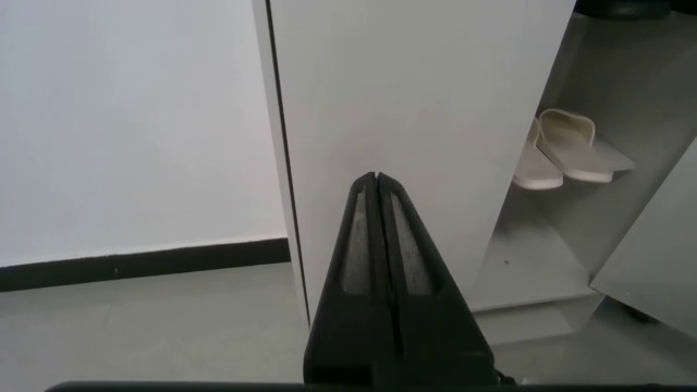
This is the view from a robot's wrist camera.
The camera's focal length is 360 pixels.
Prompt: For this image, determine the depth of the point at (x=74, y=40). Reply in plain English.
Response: The point at (x=74, y=40) is at a depth of 431 millimetres.

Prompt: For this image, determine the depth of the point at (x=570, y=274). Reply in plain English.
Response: The point at (x=570, y=274) is at a depth of 543 millimetres.

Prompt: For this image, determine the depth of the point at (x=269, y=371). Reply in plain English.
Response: The point at (x=269, y=371) is at a depth of 558 millimetres.

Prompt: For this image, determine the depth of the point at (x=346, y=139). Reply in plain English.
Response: The point at (x=346, y=139) is at a depth of 278 millimetres.

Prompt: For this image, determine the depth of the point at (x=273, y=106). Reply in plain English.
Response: The point at (x=273, y=106) is at a depth of 246 millimetres.

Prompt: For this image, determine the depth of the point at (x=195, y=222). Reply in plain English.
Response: The point at (x=195, y=222) is at a depth of 633 millimetres.

